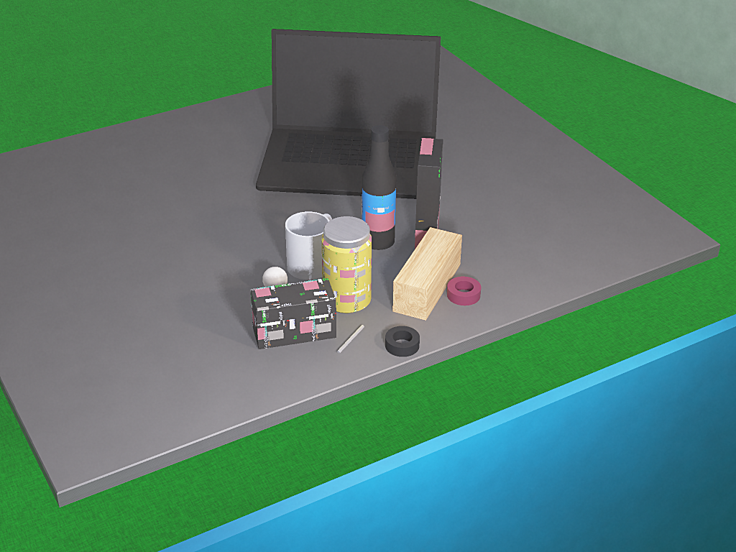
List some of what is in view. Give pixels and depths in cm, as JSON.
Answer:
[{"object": "box", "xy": [293, 313], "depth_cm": 190.5}]

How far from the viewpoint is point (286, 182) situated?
7.595 feet

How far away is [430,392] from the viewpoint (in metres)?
3.25

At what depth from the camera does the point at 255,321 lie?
1920mm

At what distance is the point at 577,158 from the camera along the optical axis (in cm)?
242.0

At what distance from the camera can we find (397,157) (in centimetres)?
239.5

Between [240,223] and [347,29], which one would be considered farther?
[347,29]

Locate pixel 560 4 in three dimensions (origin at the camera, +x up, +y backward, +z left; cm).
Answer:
(113.0, -498.1, -80.1)

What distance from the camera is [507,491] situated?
1575 millimetres

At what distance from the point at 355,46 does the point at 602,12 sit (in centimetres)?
270.5

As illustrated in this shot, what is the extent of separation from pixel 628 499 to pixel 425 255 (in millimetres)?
540

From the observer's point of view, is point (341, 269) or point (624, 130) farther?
point (624, 130)

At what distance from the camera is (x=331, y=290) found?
192.8cm

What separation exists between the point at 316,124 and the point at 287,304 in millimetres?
679

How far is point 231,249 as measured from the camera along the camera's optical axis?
2.15 m

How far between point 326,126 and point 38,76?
2.59m

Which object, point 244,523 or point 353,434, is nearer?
point 244,523

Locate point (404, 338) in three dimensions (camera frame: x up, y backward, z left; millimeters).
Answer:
(-103, -1954, -59)
